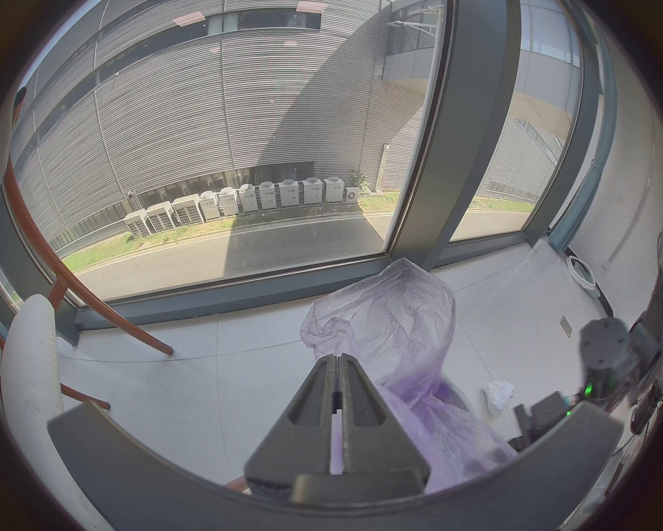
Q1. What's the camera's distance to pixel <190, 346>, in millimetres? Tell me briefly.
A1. About 417 millimetres.

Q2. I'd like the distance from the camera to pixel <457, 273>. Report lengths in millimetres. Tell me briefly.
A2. Close to 702 millimetres.

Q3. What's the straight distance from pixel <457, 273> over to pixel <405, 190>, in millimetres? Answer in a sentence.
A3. I get 474 millimetres.

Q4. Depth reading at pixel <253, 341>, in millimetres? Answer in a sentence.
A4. Its depth is about 461 millimetres.

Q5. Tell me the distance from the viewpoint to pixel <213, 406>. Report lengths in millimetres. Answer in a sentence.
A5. The depth is 326 millimetres.

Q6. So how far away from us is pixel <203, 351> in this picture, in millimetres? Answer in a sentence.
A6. It's about 418 millimetres away.

